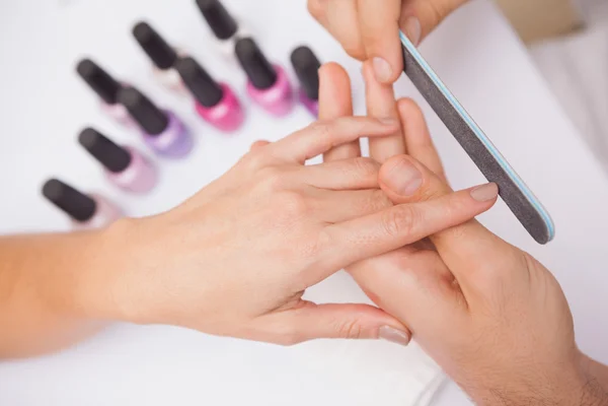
| distant one of the nail file located at 477,146, the nail polish bottle located at 120,162 | The nail polish bottle. |
| viewer distance to the black bottle cap located at 307,71 | 0.523m. |
| depth to the spot at pixel 8,52 | 0.620m. |
| distance between the black bottle cap located at 307,71 and the nail polish bottle located at 120,162 | 0.132m. |
| 3D dist the nail file located at 477,146 to the spot at pixel 572,267 | 0.125m. |
| depth to the spot at pixel 249,102 | 0.567m. |
| lens-to-spot at pixel 272,49 distance | 0.576m. |
